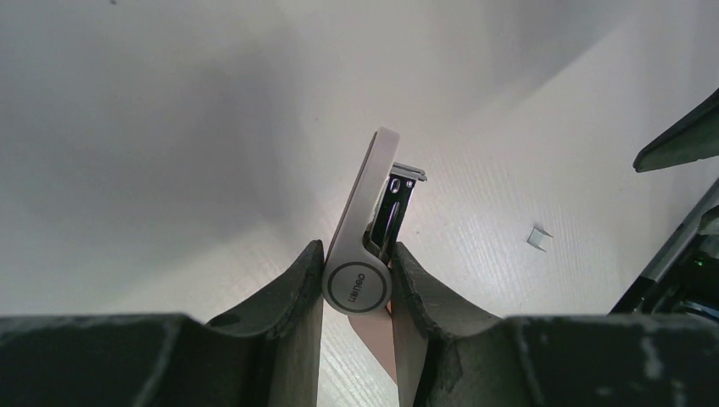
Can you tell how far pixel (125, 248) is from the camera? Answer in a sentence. Pixel (125, 248) sits 5.2 in from the camera.
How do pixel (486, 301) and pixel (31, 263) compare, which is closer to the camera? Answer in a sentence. Between pixel (486, 301) and pixel (31, 263), the lens is nearest to pixel (31, 263).
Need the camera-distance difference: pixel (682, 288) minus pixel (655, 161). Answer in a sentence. The difference in camera distance, pixel (682, 288) minus pixel (655, 161), is 10.2 in.
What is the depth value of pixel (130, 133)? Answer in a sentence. Pixel (130, 133) has a depth from the camera of 4.9 in.
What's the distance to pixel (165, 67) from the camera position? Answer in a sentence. The image puts pixel (165, 67) at a depth of 5.0 in.
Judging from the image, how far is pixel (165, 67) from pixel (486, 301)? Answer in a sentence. The distance of pixel (165, 67) from pixel (486, 301) is about 9.3 in.
